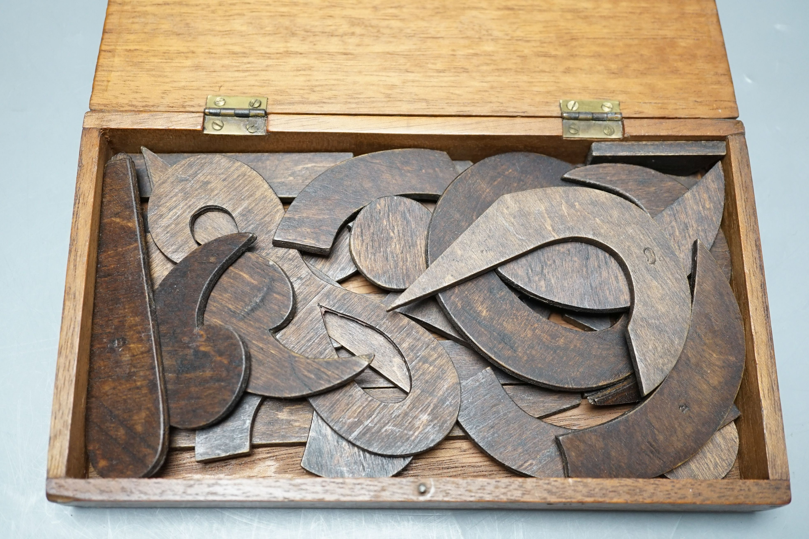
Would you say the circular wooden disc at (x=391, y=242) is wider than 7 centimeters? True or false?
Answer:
false
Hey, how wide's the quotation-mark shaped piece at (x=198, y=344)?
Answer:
approximately 2.8 centimeters
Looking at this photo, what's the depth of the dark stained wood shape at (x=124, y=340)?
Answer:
approximately 32.9 centimeters
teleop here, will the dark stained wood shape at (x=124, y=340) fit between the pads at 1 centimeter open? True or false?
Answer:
false
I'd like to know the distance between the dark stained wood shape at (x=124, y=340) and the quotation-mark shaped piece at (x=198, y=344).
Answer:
approximately 2.7 centimeters
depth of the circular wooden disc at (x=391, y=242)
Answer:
approximately 35.0 centimeters
